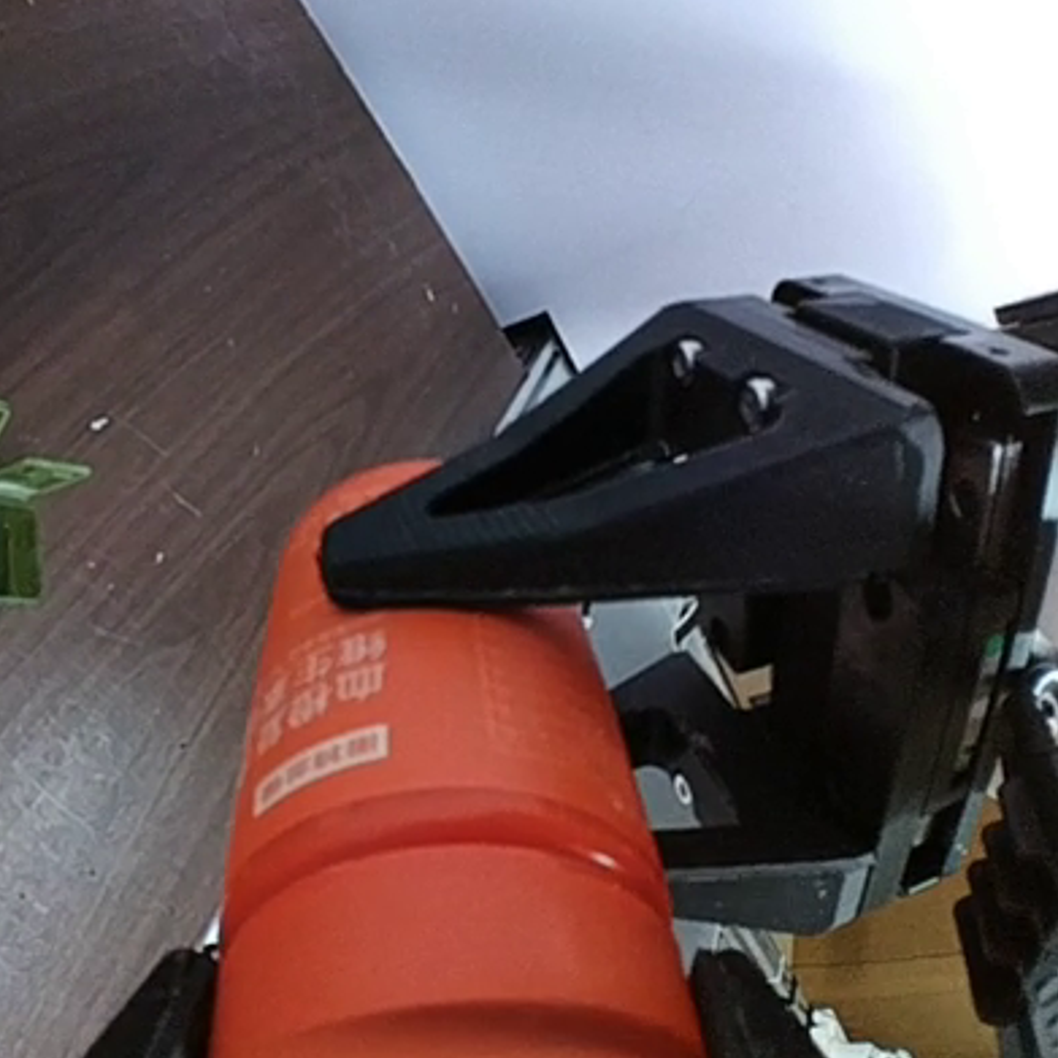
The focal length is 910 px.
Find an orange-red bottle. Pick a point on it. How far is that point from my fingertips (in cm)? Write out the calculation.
Where the fingertips would meet: at (453, 1005), depth ~ 9.3 cm
Orange-red bottle: at (453, 972), depth ~ 7.3 cm
Ahead = object depth - fingertip depth = 7.3 - 9.3 = -2.0 cm
Right of the fingertips ~ 0.0 cm
Down from the fingertips ~ -1.5 cm
Straight-line distance = sqrt(ahead**2 + right**2 + down**2) = sqrt((-2.0)**2 + 0.0**2 + (-1.5)**2) = 2.5 cm
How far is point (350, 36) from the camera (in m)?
0.636
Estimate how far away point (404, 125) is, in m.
0.672
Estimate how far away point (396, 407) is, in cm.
55.9
